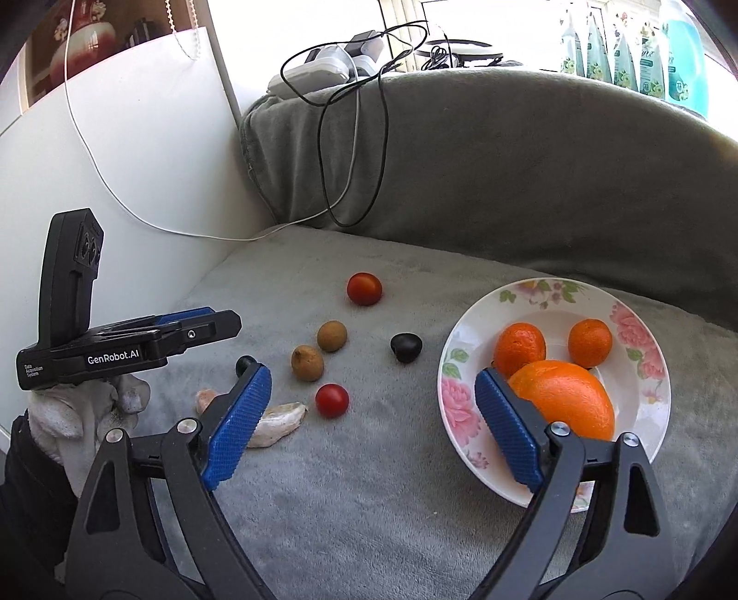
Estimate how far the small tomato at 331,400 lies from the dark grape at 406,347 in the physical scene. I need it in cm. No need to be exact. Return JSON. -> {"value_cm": 7}
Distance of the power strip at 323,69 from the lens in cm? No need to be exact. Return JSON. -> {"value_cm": 27}
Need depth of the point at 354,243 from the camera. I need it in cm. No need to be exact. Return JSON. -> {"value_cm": 35}
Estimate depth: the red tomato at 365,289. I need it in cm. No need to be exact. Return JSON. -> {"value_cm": 27}
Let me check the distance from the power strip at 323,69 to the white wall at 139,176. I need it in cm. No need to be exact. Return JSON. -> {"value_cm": 28}
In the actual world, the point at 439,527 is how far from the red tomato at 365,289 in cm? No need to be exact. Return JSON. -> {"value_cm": 21}
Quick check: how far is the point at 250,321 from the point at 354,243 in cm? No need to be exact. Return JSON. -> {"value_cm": 16}
